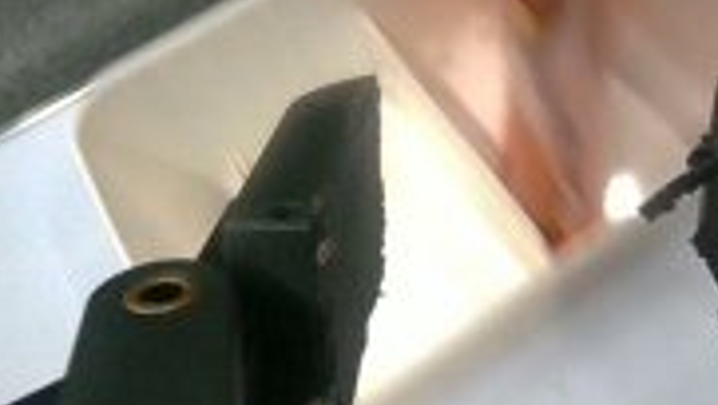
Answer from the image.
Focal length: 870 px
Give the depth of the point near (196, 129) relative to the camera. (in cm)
about 35.6 centimetres
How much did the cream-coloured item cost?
Can't tell from the photo.
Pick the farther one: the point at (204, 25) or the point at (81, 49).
the point at (81, 49)
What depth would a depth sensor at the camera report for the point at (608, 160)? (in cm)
about 35.6 centimetres
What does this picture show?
A blurry close-up shows a dark gripper part with a brass-coloured ring in front of a cream, round-cornered item, with a shiny pinkish-orange area beside it and a pale surface around them.
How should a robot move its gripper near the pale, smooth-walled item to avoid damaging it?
Approach it slowly and avoid pressing the gripper hard against its walls.
